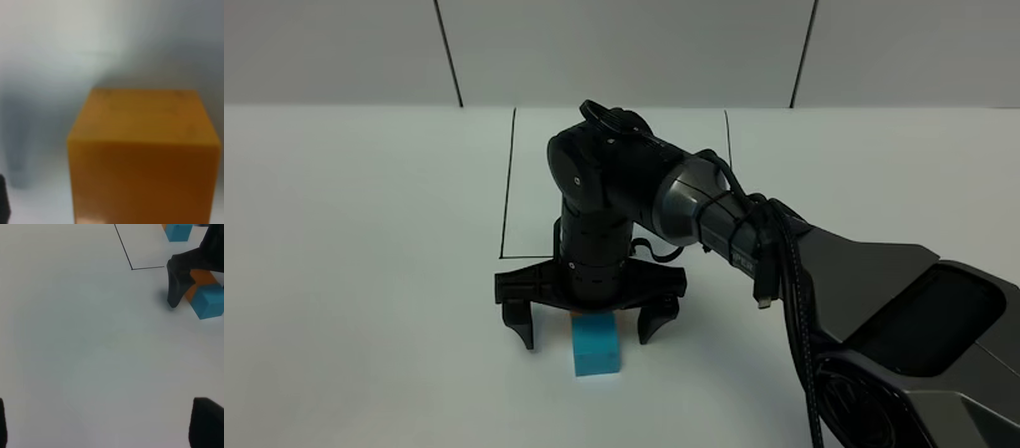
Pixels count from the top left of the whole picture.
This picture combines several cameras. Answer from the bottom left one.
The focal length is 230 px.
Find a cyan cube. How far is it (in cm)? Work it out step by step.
Position in the image: (210, 301)
Edge pixels: (200, 286), (220, 315)
Size in pixels = √((220 - 200)² + (315 - 286)²) = 35 px
True size ≈ 6.1 cm
Distance = focal length × true size / size in pixels = 230 × 6.1 / 35 = 40.1 cm
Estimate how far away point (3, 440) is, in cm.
9.9
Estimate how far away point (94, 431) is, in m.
0.287
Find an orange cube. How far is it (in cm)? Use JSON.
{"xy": [200, 280], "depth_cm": 40.8}
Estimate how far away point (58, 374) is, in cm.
33.2
